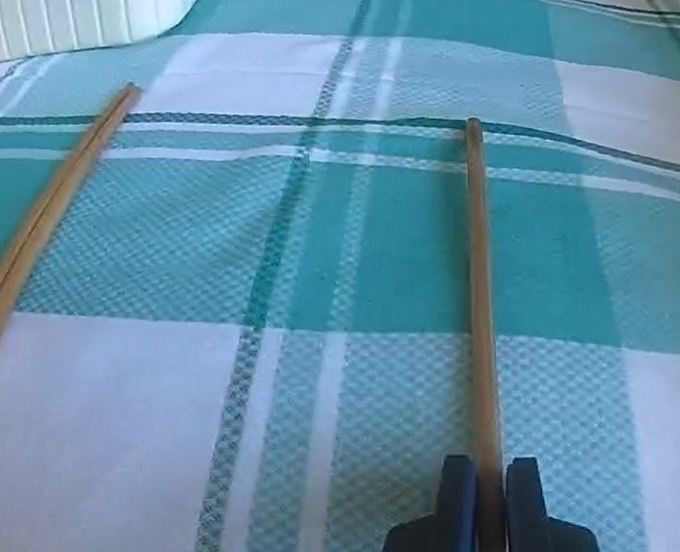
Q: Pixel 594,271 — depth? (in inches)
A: 6.5 in from the camera.
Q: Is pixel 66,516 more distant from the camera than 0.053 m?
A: Yes
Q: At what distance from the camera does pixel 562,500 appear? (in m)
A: Looks like 0.120 m.
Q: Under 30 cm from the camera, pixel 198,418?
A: Yes
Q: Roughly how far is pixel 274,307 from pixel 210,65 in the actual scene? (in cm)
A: approx 14.2 cm
